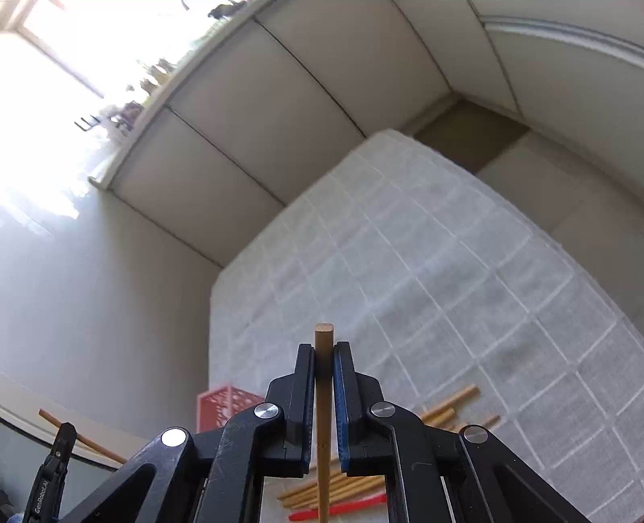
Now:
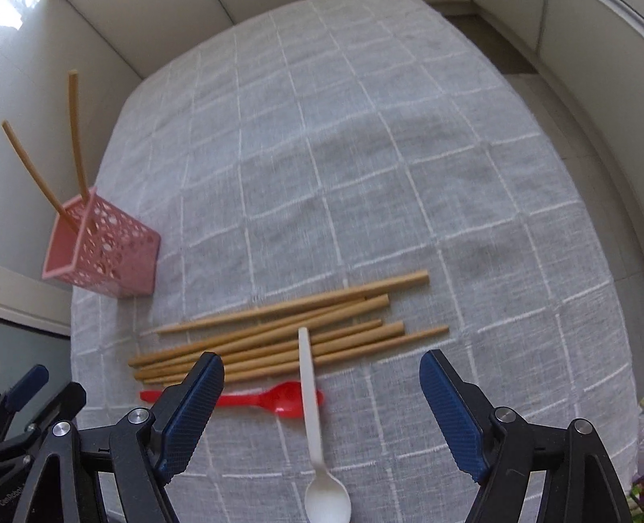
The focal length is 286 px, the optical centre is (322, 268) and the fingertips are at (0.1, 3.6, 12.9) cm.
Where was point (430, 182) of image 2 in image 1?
[463, 318]
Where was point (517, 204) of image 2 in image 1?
[526, 307]
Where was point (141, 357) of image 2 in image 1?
[285, 492]
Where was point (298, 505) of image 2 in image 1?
out of view
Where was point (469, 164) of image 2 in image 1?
[486, 292]
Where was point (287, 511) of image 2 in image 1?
out of view
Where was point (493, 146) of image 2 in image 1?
[499, 269]
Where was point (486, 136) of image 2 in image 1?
[493, 263]
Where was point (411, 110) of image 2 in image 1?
[436, 265]
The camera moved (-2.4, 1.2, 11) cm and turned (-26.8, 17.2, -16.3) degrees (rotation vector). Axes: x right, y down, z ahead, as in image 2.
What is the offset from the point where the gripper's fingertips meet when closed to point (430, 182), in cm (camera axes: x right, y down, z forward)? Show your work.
Match in image 1: (463, 318)
Lens distortion: too large to triangulate
Depth by eye ~ 21.1 cm
Right of the camera ~ 8.7 cm
Down from the camera ~ -7.0 cm
Offset = (right, down, depth) - fingertips = (8.7, -7.0, 21.1) - (0.1, 3.6, 12.9) = (8.6, -10.6, 8.2) cm
Between the fingers? no
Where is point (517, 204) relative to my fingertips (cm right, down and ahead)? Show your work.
Match in image 1: (526, 307)
Lens distortion: significant, but it mostly cancels in the depth
With the camera's turn undone = (526, 307) rotated by (26.8, -17.2, 16.3) degrees = (419, 213)
Disparity in x = 419 - 517 = -98 px
Pixels from centre = 419 - 322 = 97 px
Depth = (focal length * move right - pixels from centre * move ahead) / disparity = (286 * (-2.4) - 97 * 11) / (-98) = (-686.4 - 1067) / (-98) = -1753.4 / (-98) = 17.9 cm
Right of the camera ~ 14.9 cm
Down from the camera ~ -4.9 cm
Offset = (right, down, depth) - fingertips = (14.9, -4.9, 17.9) - (0.1, 3.6, 12.9) = (14.8, -8.5, 5.0) cm
Between the fingers? no
